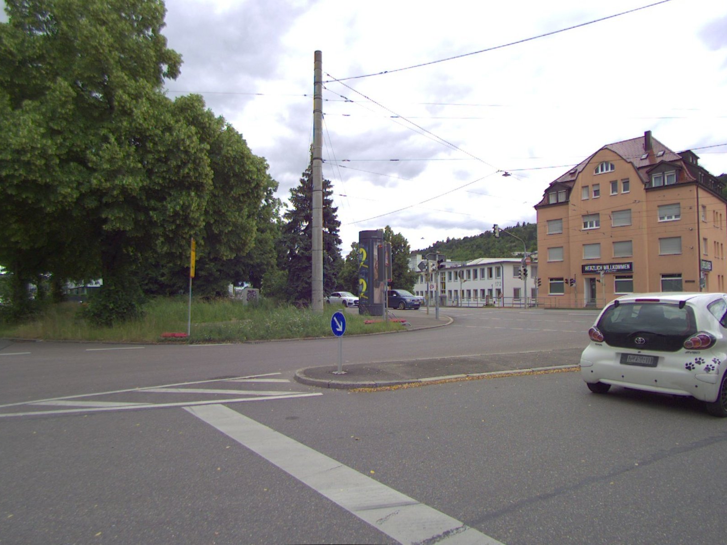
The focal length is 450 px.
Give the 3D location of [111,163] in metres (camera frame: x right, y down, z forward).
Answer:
(-8.16, -3.37, 14.03)

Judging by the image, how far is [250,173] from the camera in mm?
18451

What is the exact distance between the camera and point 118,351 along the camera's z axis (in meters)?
10.8

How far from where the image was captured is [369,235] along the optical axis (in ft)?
85.7

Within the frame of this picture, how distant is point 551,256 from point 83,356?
5297cm

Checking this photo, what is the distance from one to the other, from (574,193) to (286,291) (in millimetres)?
37031

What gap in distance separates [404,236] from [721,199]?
42274mm

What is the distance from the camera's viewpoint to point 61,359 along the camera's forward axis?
9.24 meters

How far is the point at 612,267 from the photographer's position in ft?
161

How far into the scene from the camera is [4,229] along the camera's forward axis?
62.6 feet

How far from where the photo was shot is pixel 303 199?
32156 millimetres

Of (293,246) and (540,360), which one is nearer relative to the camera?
(540,360)

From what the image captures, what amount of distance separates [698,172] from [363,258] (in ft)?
136

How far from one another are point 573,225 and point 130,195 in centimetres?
4863

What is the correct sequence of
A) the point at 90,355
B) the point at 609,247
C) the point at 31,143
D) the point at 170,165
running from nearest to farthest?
the point at 90,355 < the point at 31,143 < the point at 170,165 < the point at 609,247

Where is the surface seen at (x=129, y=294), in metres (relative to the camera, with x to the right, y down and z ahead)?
(-9.35, 0.85, 17.33)

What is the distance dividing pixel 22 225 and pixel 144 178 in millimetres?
6447

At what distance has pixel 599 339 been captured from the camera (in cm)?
609

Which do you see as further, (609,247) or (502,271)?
(502,271)

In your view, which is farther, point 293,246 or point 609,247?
point 609,247

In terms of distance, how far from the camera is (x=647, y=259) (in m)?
47.0

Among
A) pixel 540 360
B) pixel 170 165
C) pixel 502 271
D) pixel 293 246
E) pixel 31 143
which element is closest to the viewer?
pixel 540 360

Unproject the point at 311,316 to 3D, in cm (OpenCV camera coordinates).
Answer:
(-214, 172, 1803)
